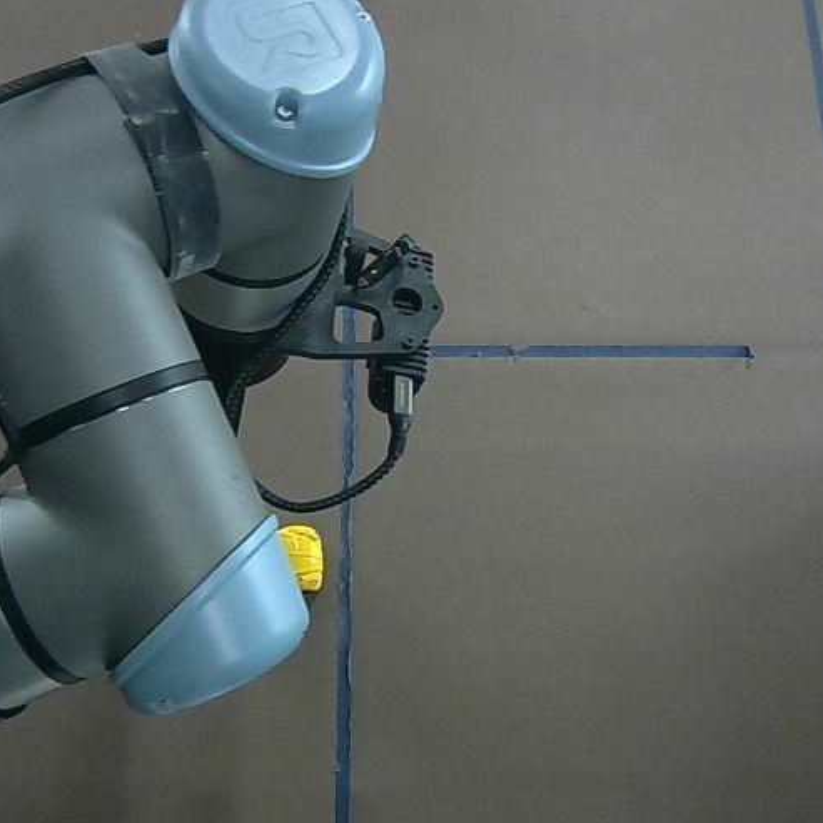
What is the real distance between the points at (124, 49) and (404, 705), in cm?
60.7
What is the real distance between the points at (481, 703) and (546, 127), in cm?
48.7
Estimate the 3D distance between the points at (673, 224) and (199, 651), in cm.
67.7
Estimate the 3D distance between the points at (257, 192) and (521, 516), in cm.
47.1
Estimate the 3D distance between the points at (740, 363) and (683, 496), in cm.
12.1
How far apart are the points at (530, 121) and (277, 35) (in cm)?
61.8
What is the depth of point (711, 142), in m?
0.973
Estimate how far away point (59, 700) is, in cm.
79.9
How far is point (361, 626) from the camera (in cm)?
82.1
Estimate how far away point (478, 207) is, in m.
0.942
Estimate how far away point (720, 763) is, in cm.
79.1
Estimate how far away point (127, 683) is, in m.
0.403
